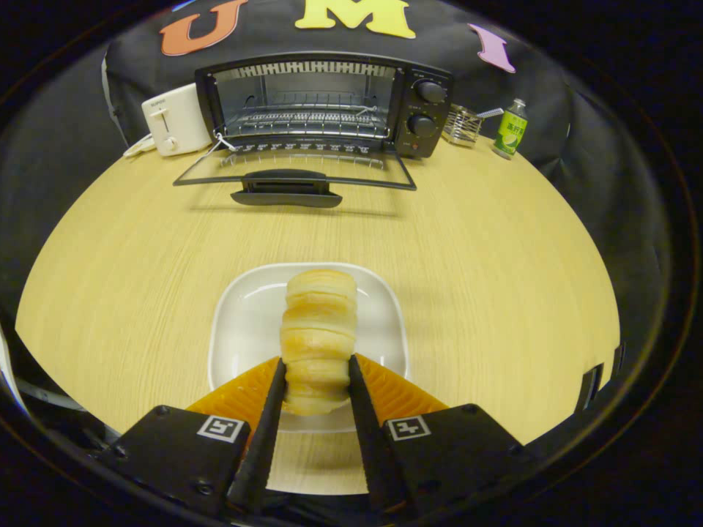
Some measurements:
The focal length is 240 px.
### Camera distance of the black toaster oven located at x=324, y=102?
Roughly 0.381 metres.

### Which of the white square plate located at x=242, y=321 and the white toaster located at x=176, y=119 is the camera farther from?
That would be the white toaster.

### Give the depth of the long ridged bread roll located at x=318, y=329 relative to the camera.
Its depth is about 0.125 metres.

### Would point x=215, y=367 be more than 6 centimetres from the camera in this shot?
yep

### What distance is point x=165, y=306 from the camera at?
0.150 metres or so.

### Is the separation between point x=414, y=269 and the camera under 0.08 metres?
nope

